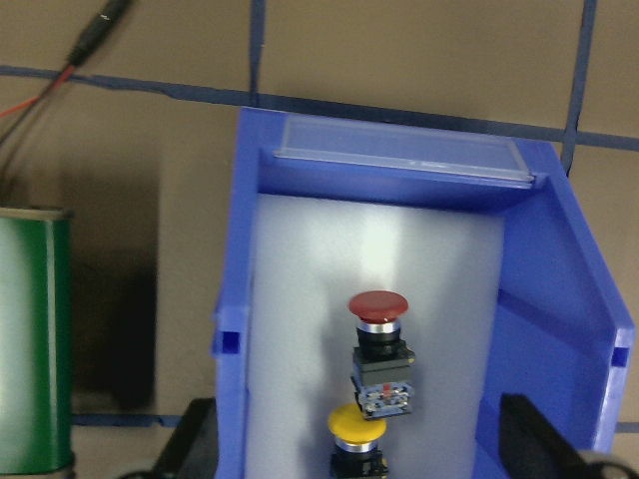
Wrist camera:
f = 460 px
Q1. With 20cm more along my pointing direction, would I still be short of the red button at pixel (375, 306)? True or false?
A1. False

Q2. How far left or right should I steer the arm to line up with the red button at pixel (375, 306) (cm)? Number only. Positive means right.
A2. +2.1

